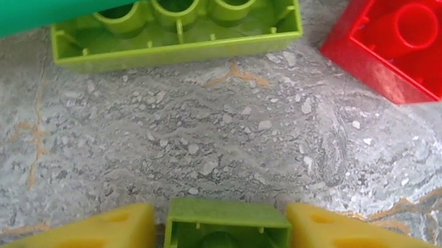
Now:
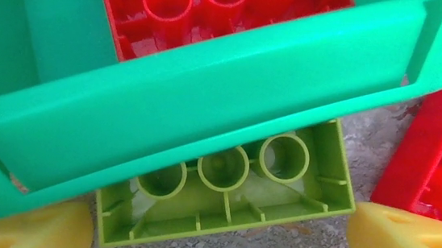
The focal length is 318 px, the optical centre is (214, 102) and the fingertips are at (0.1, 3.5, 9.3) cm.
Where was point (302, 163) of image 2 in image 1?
out of view
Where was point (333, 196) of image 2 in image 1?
[282, 21]
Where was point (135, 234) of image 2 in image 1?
[88, 52]
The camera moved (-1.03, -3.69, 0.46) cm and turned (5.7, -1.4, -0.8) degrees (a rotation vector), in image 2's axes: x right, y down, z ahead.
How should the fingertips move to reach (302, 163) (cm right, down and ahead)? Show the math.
Same point in image 1: out of view, so can't triangulate
Depth by eye ≈ 8.3 cm
Right of the camera = (x - centre x) × depth / focal length = (302 - 214) × 8.3 / 318 = 2.3 cm
Down from the camera = (y - centre y) × depth / focal length = (163 - 102) × 8.3 / 318 = 1.6 cm
Offset = (right, down, depth) - fingertips = (2.3, 1.6, 8.3) - (0.1, 3.5, 9.3) = (2.2, -1.9, -1.0) cm
Between the fingers? no
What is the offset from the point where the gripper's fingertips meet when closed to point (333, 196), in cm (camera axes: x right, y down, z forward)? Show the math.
Same point in image 1: (282, 21)
Lens distortion: small
With the camera's turn undone = (282, 21) rotated by (-5.7, 1.4, 0.8) degrees = (290, 55)
Disparity in y = 55 - 196 = -141 px
Pixels from centre = 55 - 102 = -47 px
Depth = (focal length × move down - pixels from centre × move ahead) / disparity = (318 × (-3.69) - (-47) × 0.46) / (-141) = (-1173.42 - (-21.62)) / (-141) = -1151.8 / (-141) = 8.2 cm
Right of the camera = (x - centre x) × depth / focal length = (333 - 214) × 8.2 / 318 = 3.1 cm
Down from the camera = (y - centre y) × depth / focal length = (196 - 102) × 8.2 / 318 = 2.4 cm
Offset = (right, down, depth) - fingertips = (3.1, 2.4, 8.2) - (0.1, 3.5, 9.3) = (3.0, -1.1, -1.1) cm
Between the fingers? maybe
